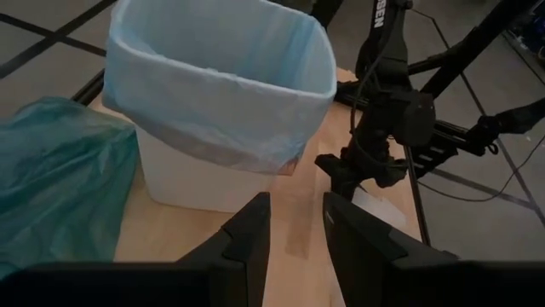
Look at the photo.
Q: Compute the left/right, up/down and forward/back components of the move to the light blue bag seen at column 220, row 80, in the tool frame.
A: Left 5.6 cm; up 3.6 cm; forward 14.2 cm
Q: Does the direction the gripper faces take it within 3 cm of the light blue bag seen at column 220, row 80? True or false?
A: False
